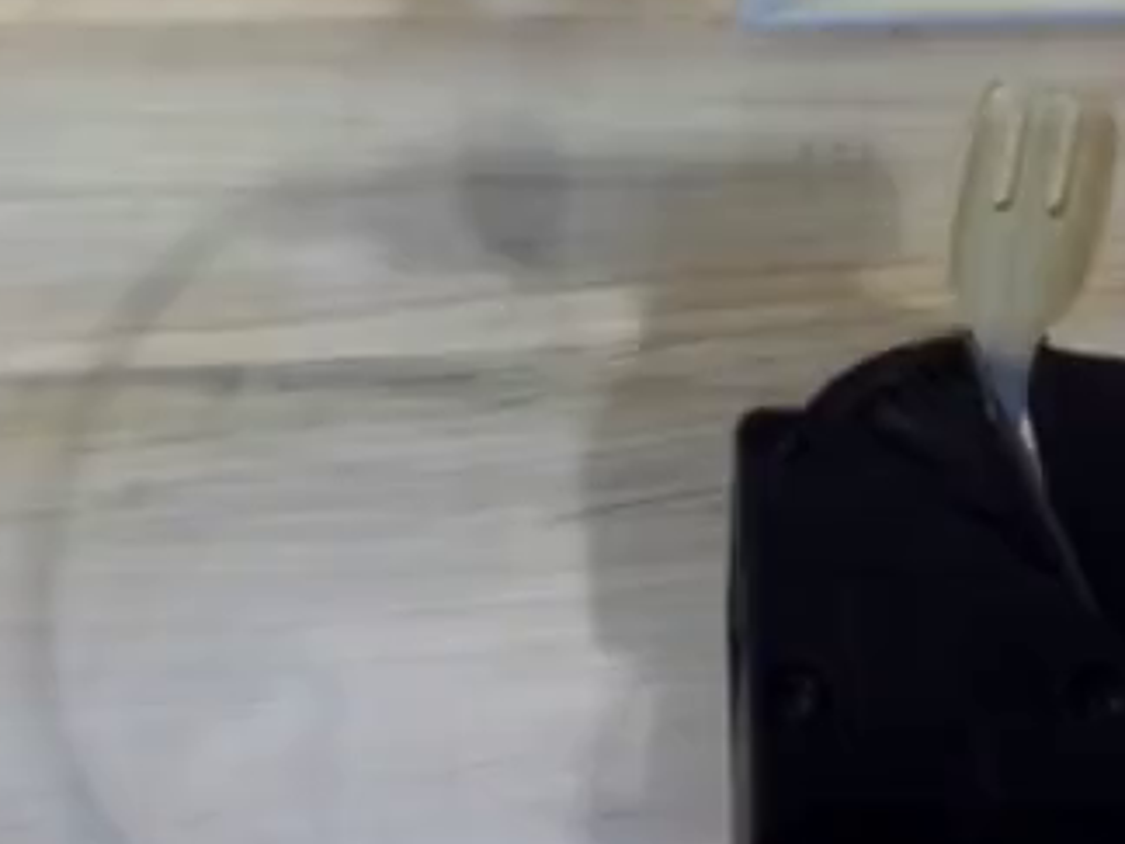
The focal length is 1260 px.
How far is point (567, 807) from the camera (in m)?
0.337
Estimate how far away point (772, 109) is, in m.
0.355
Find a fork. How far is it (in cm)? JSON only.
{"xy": [1032, 237], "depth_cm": 18.8}
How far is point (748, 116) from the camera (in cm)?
35.4
